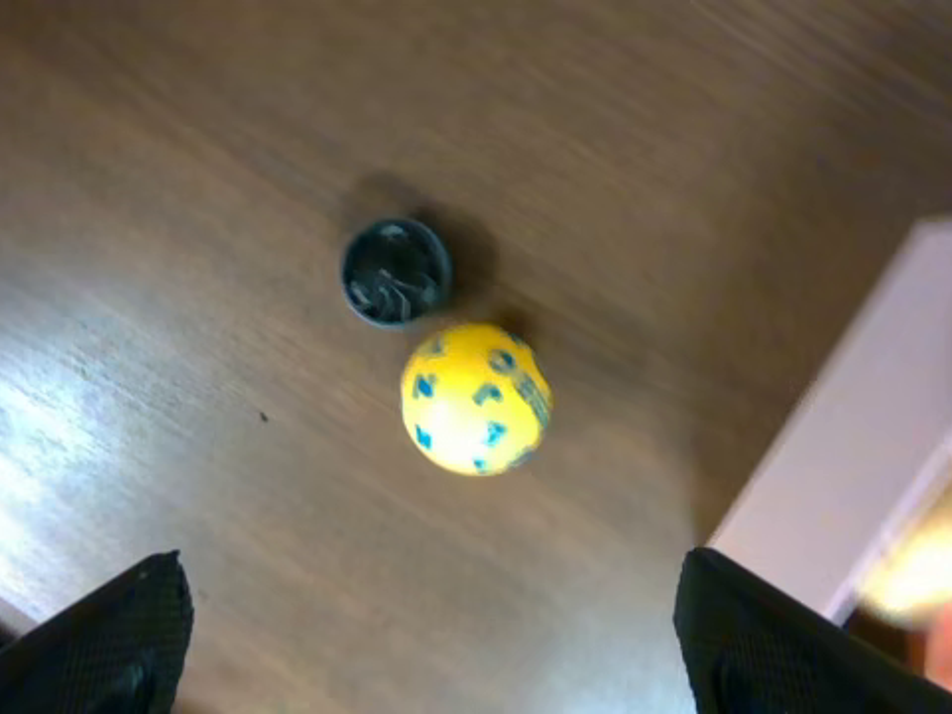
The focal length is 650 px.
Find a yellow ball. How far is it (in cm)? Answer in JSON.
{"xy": [473, 385], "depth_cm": 26.3}
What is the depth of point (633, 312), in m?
0.307
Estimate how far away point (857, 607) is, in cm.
30.5
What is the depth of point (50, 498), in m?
0.369
